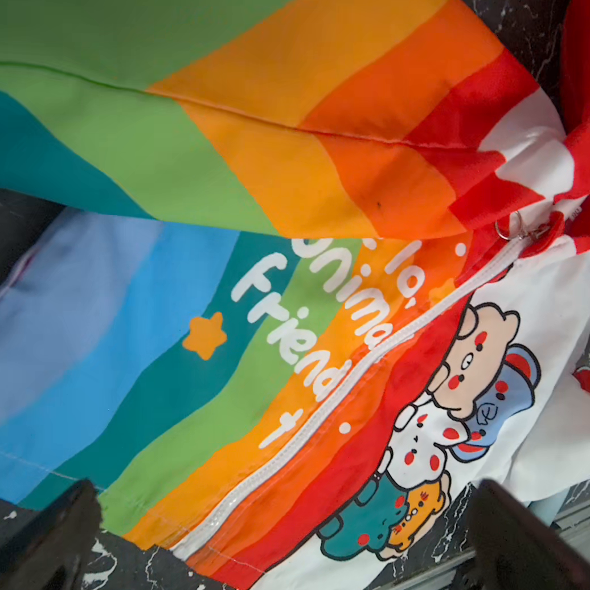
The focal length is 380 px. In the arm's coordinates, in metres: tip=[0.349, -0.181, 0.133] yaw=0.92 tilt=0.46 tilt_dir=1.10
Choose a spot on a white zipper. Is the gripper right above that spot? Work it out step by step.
White zipper: at (195, 540)
Spot straight below the gripper: (191, 318)
Gap right in the image ~ -0.012 m
Gap up in the image ~ -0.143 m
Image right, in the arm's axes = (cos(yaw), sin(yaw)) = (cos(0.92), sin(0.92)) = (0.606, 0.796)
Image up, in the arm's axes = (-sin(yaw), cos(yaw)) = (-0.796, 0.606)
Move = gap right * image right + gap up * image up = -0.012 * (0.606, 0.796) + (-0.143) * (-0.796, 0.606) = (0.107, -0.096) m
Goal = tip + move = (0.349, -0.181) + (0.107, -0.096) = (0.456, -0.277) m
Length of the move = sqrt(0.107**2 + (-0.096)**2) = 0.144 m
Lined up (within 0.02 m)? 0.144 >= 0.02, so no
